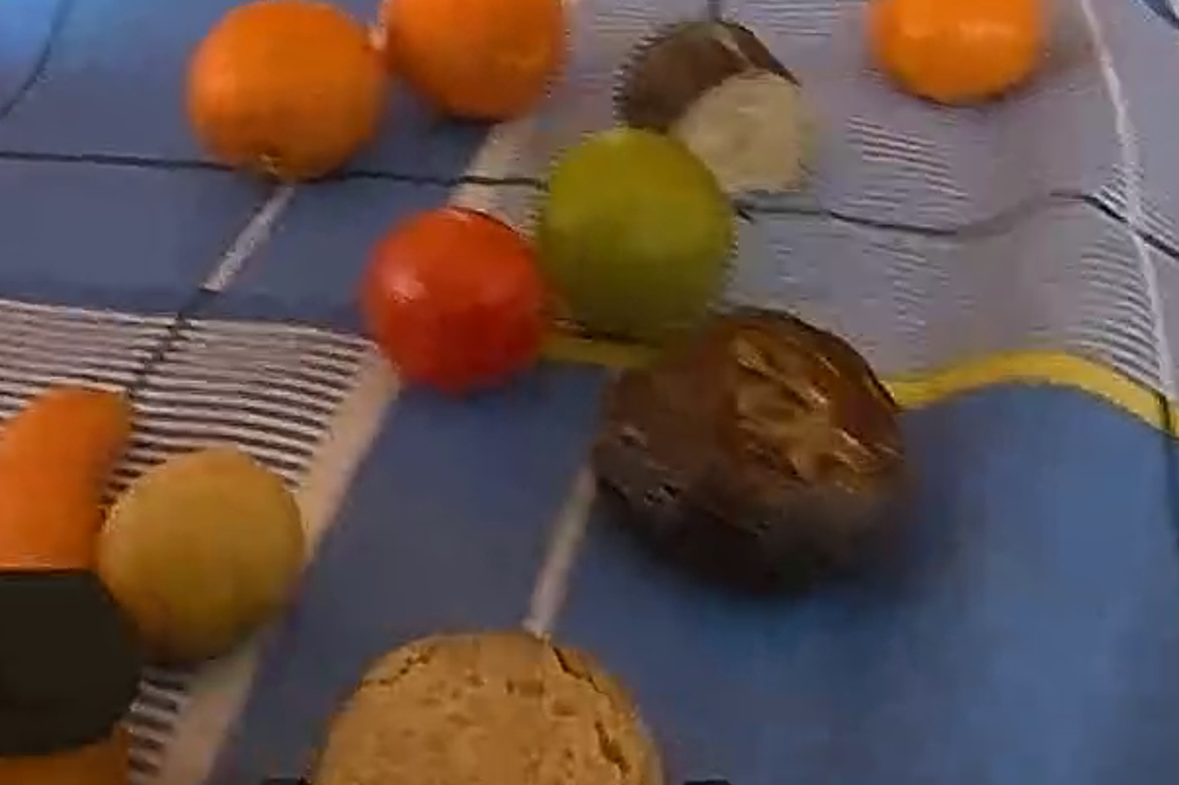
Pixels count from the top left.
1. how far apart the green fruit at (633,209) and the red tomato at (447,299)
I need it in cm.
They're about 3.2 cm apart.
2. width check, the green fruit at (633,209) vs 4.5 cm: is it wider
Nope.
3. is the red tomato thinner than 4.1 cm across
Yep.
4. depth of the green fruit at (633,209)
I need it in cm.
Somewhere near 18.0 cm.
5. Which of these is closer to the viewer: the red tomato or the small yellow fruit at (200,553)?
The small yellow fruit, I think.
